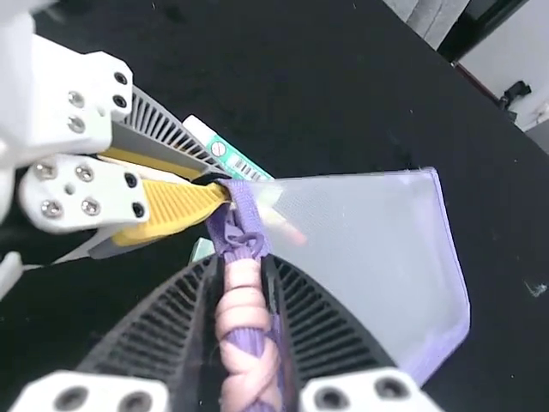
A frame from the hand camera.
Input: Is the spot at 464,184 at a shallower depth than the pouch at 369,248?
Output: No.
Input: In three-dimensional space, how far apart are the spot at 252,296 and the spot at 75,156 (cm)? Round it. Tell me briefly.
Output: Estimated: 6 cm.
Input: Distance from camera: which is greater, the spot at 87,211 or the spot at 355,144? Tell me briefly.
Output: The spot at 355,144 is further.
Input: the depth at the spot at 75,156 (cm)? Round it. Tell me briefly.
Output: Its depth is about 11 cm.
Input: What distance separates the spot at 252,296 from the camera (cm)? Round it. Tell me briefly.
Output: Close to 11 cm.
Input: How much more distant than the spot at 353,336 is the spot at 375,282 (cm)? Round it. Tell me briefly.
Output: About 17 cm further away.
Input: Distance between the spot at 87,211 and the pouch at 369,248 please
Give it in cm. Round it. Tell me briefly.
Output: 19 cm
